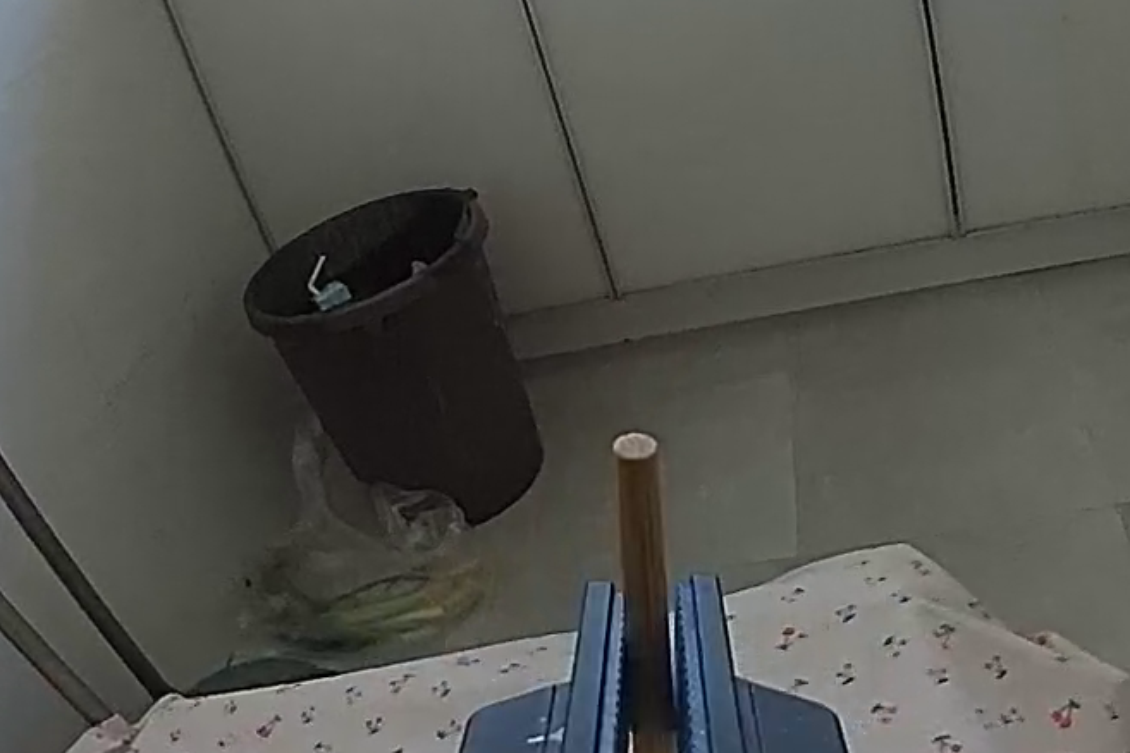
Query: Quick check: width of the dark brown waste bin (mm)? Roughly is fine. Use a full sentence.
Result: The dark brown waste bin has a width of 214 millimeters.
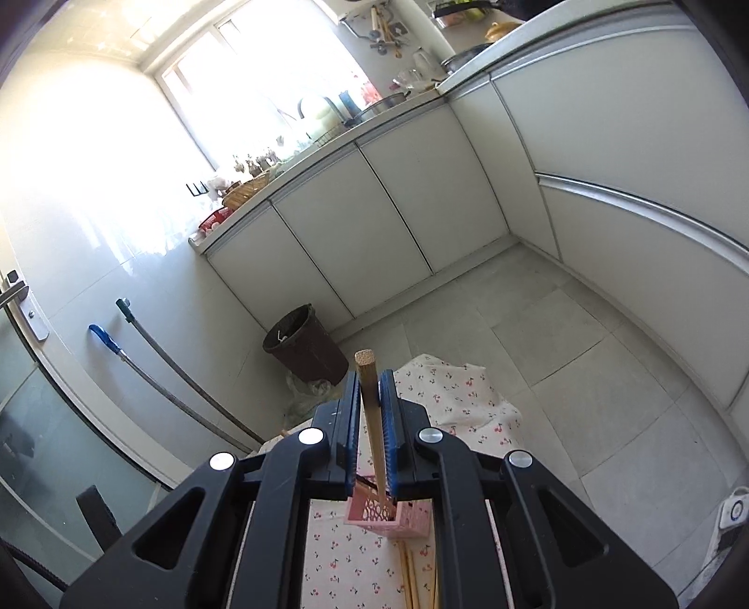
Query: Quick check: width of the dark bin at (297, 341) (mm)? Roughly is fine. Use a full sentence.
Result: The dark bin at (297, 341) has a width of 212 millimeters.
